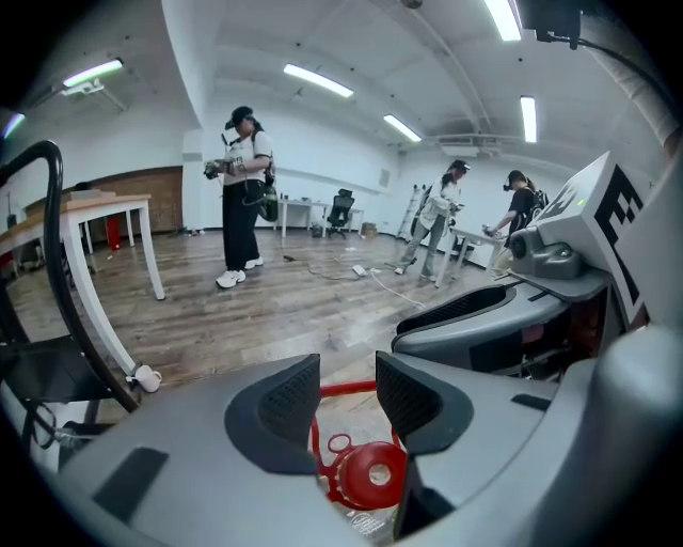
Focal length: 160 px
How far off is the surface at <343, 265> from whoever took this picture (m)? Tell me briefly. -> Roughly 2.13 metres.
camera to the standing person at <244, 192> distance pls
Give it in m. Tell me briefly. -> Its depth is about 1.13 metres.
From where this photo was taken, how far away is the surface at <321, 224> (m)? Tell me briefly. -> I'd estimate 4.01 metres.
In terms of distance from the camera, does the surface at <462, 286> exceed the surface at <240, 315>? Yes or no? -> yes
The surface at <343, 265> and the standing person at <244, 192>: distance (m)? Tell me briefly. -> I get 1.39 metres.
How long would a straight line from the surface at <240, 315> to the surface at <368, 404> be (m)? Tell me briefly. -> Around 0.90 metres, point to point.
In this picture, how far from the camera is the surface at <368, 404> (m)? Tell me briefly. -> The camera is 0.57 metres from the surface at <368, 404>.
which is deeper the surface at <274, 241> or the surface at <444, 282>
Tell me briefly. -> The surface at <274, 241> is further.
